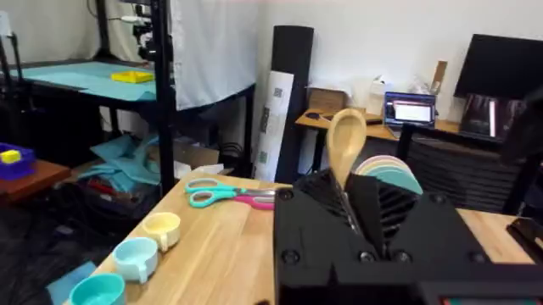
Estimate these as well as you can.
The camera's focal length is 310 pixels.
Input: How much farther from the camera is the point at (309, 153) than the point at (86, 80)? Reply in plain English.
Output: The point at (309, 153) is more remote from the camera than the point at (86, 80) by 71 cm.
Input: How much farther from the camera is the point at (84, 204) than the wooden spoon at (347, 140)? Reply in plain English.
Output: The point at (84, 204) is more remote from the camera than the wooden spoon at (347, 140) by 156 cm.
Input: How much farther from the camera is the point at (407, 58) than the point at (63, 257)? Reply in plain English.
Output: The point at (407, 58) is more remote from the camera than the point at (63, 257) by 40 cm.
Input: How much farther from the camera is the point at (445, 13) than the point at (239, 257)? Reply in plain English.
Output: The point at (445, 13) is more remote from the camera than the point at (239, 257) by 140 cm.
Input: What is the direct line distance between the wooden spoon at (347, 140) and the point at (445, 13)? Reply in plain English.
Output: The Euclidean distance from the wooden spoon at (347, 140) to the point at (445, 13) measures 215 cm.
